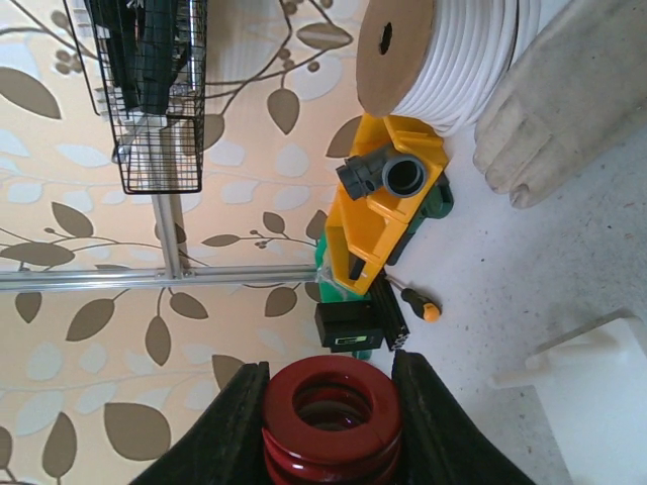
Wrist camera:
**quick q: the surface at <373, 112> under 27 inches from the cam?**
yep

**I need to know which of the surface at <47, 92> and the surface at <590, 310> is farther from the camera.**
surface at <47, 92>

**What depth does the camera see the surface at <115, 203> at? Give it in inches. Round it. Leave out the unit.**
29

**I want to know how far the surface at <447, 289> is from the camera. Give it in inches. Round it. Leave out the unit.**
22

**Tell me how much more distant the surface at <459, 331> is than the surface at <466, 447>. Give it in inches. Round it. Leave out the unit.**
18

